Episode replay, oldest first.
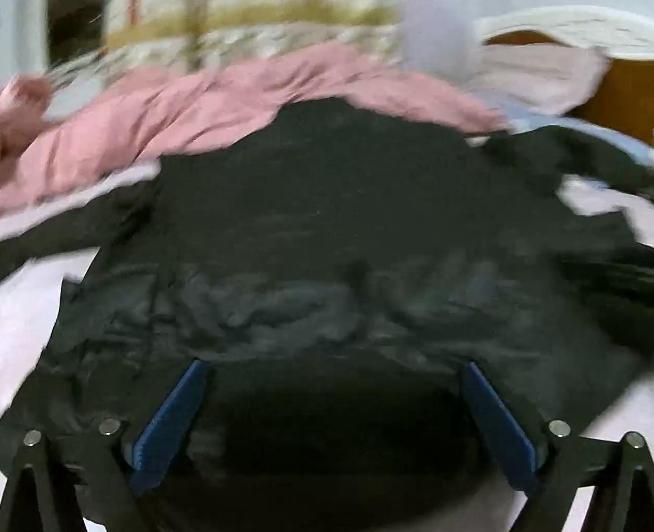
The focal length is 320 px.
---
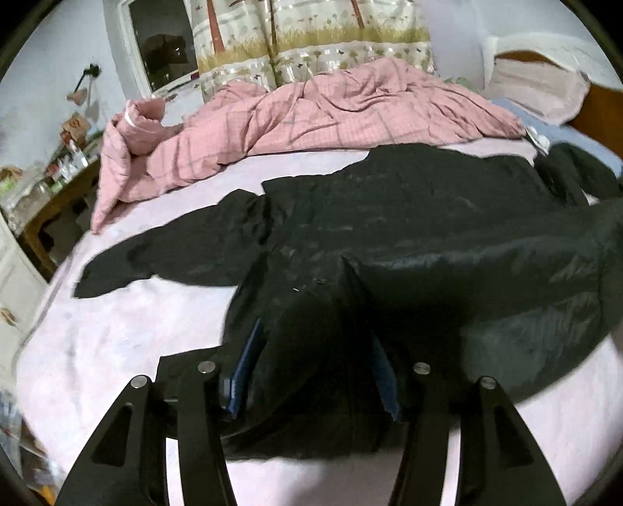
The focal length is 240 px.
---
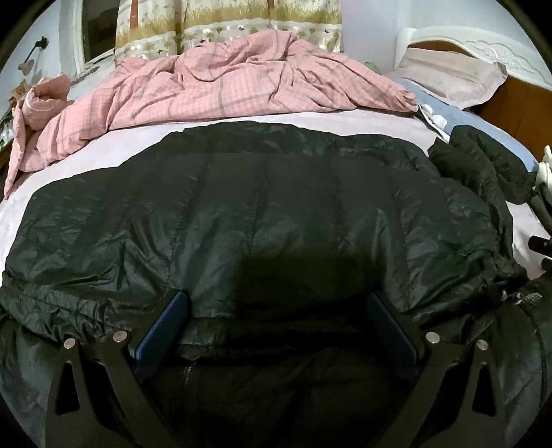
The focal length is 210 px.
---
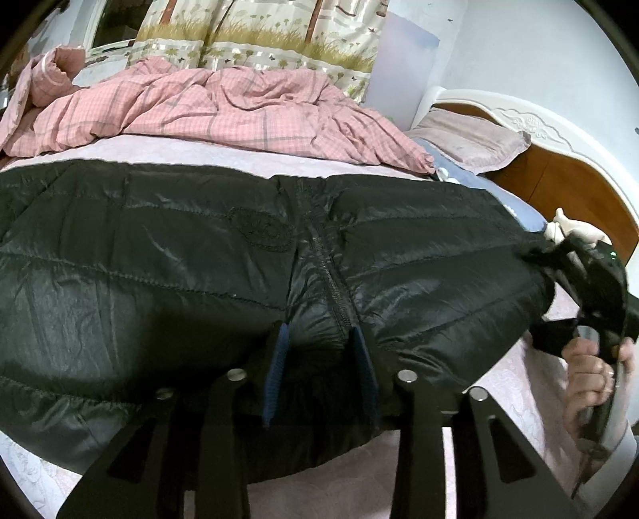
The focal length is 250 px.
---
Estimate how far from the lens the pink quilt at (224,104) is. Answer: 497 mm
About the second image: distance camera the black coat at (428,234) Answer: 245 mm
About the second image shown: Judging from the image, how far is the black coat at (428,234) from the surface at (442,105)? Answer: 495 mm
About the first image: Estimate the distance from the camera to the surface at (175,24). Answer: 780 mm
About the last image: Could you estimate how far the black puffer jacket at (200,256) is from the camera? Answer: 106 mm
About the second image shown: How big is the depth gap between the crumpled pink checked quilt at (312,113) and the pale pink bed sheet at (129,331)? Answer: 283 mm
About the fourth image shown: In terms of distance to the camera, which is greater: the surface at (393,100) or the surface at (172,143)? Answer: the surface at (393,100)
